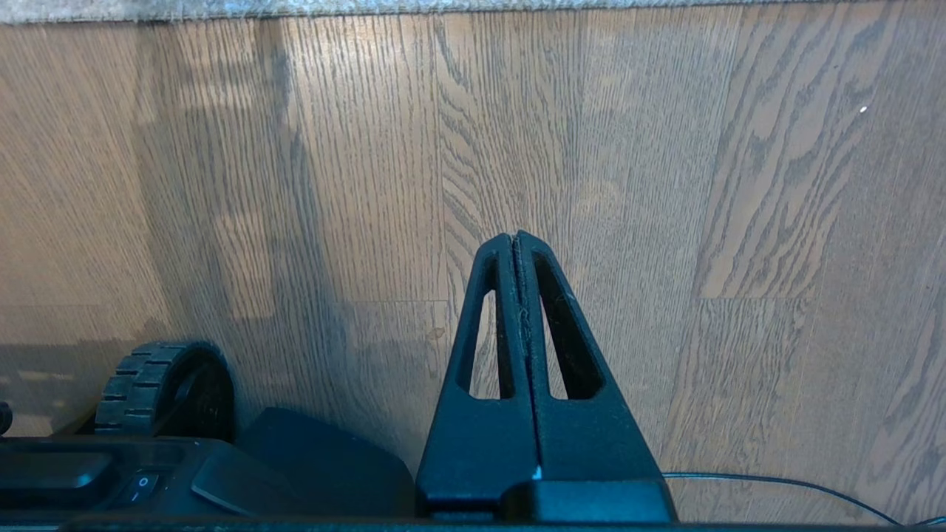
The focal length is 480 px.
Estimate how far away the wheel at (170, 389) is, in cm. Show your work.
Actual span ≈ 12.6 cm
Opposite edges: (105, 386), (232, 392)
Span in the image = √((232 - 105)² + (392 - 386)²) = 127 px
Depth = focal length · actual span / span in the image = 480 · 12.6 / 127 = 47.6 cm
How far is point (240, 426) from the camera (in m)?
0.570
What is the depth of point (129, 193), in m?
0.459
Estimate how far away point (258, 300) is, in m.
0.504
